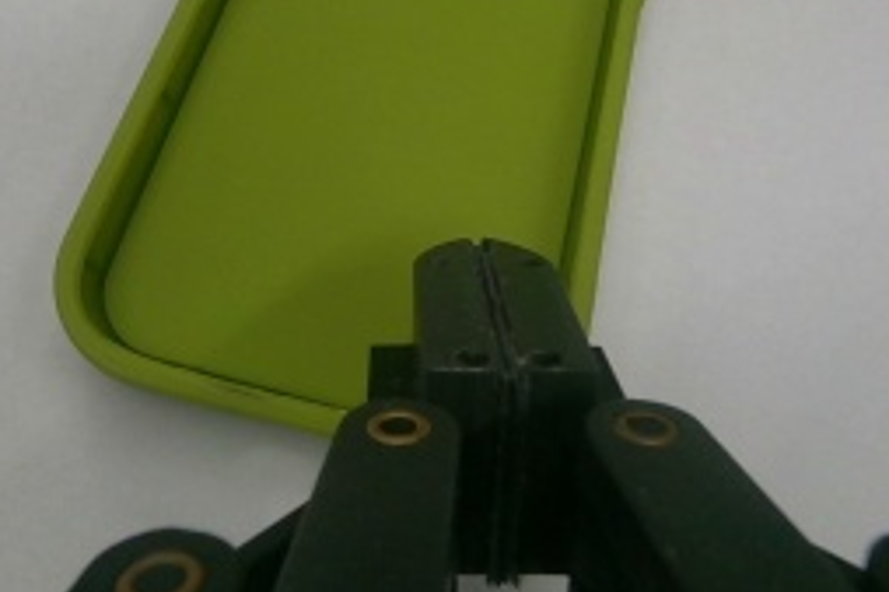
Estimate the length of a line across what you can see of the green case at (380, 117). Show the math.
Real size ≈ 7.3 cm
Edge pixels: (144, 76), (610, 157)
Size in pixels = √((610 - 144)² + (157 - 76)²) = 473 px
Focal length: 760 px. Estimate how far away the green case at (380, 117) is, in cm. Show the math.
Distance = focal length · real size / size in pixels = 760 · 7.3 / 473 = 11.7 cm
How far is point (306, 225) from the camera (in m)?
0.110
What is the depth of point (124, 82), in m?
0.129
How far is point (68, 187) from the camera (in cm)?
12.3
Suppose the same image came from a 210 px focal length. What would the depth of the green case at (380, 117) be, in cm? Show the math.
Distance = focal length · real size / size in pixels = 210 · 7.3 / 473 = 3.2 cm
